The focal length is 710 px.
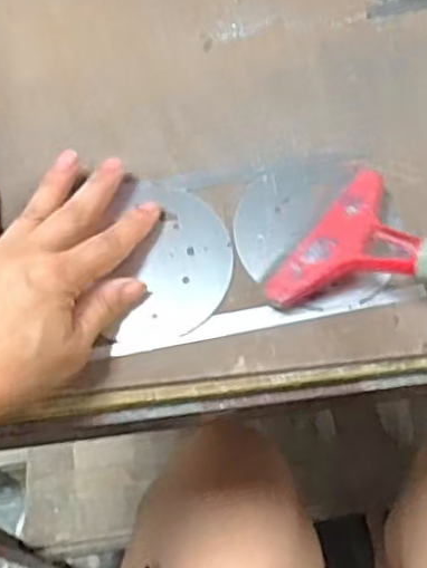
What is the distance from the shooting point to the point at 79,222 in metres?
0.374

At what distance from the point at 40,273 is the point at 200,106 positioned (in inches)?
6.50

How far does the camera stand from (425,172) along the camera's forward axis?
0.421 metres

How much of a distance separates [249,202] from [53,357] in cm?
14.7

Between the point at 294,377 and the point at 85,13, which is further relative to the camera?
the point at 85,13

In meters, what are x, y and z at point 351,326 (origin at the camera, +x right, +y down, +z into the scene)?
(0.075, 0.023, 0.384)

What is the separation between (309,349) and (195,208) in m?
0.106

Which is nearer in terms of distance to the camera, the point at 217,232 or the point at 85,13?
the point at 217,232

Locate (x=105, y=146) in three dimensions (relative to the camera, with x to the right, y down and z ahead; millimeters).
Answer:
(-66, -84, 429)

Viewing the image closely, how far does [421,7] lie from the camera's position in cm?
48.9

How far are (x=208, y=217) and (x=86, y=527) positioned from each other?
1.778 ft

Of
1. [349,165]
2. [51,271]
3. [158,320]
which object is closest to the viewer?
[51,271]

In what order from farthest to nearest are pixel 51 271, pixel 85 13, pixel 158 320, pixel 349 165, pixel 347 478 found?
pixel 347 478
pixel 85 13
pixel 349 165
pixel 158 320
pixel 51 271

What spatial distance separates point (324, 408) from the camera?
35.18 inches

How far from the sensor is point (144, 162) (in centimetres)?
42.5

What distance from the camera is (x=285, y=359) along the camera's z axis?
1.235ft

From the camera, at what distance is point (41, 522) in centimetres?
84.0

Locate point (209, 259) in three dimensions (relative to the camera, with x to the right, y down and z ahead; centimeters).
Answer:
(-0.2, -1.4, 40.0)

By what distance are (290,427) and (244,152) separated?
0.528 metres

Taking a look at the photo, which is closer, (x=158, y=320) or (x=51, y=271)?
(x=51, y=271)

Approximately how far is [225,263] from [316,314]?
0.191 feet

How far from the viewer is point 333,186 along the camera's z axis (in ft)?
1.375

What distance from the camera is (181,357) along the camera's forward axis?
37.7 cm
